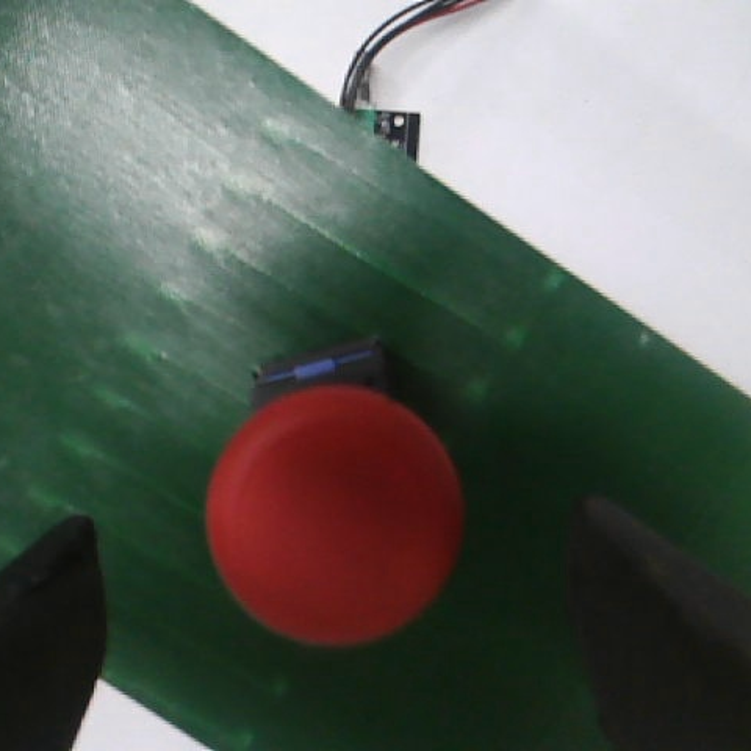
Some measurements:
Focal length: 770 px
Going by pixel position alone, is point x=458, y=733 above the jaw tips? No.
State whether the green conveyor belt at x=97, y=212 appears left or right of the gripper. Left.
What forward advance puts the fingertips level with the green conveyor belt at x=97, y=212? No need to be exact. Approx. 8 cm.
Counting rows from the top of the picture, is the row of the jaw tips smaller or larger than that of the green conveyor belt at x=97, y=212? Larger.
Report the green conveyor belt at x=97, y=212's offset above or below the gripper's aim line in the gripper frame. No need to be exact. Up: 4 cm.
